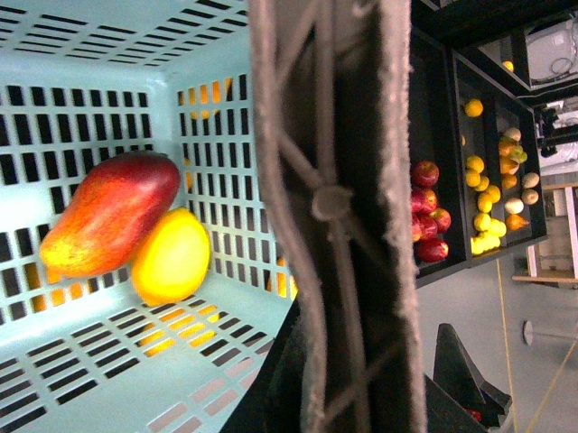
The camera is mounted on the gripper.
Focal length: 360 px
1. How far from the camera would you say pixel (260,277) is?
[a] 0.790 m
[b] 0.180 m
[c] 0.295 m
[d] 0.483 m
[c] 0.295 m
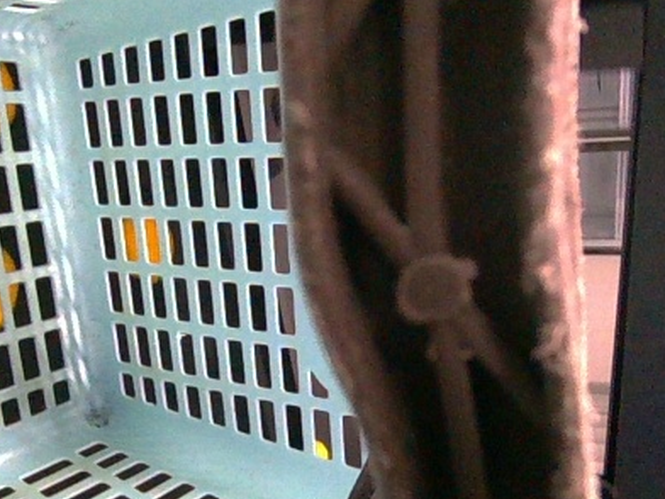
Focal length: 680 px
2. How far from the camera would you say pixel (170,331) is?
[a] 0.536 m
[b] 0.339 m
[b] 0.339 m
